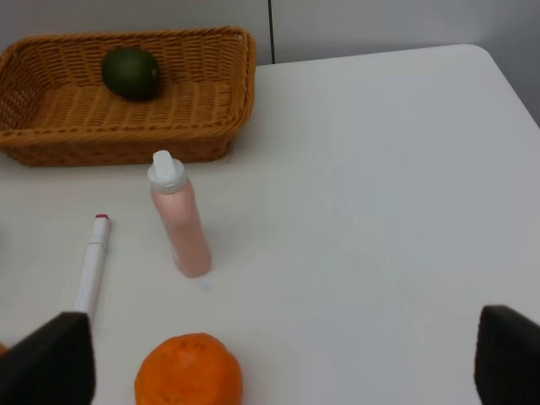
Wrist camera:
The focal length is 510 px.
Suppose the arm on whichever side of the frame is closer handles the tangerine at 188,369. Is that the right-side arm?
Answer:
no
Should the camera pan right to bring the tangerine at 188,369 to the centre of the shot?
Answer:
no
